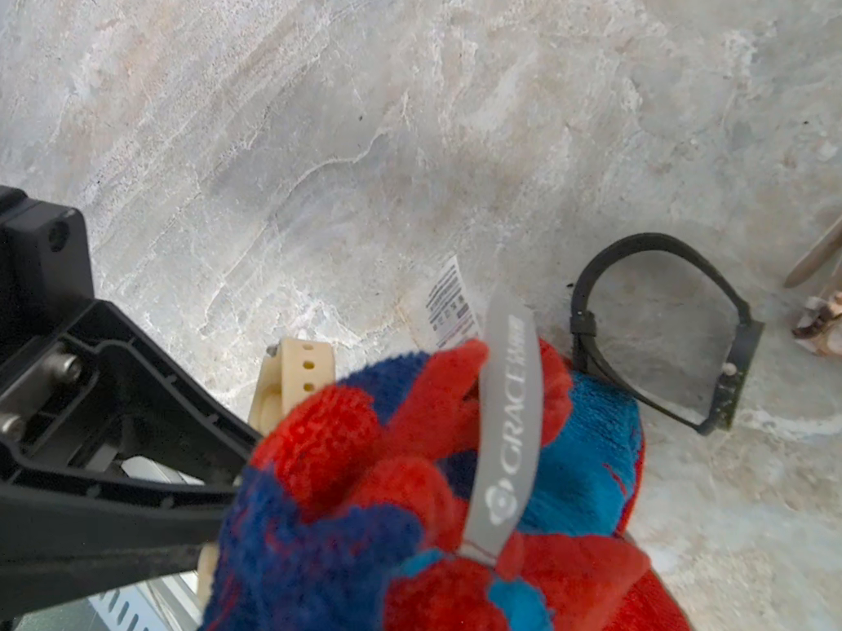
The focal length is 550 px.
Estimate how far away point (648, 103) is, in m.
0.244
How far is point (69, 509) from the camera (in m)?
0.115
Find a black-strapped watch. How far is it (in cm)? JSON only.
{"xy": [588, 360], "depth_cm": 24.4}
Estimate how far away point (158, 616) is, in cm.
35.6
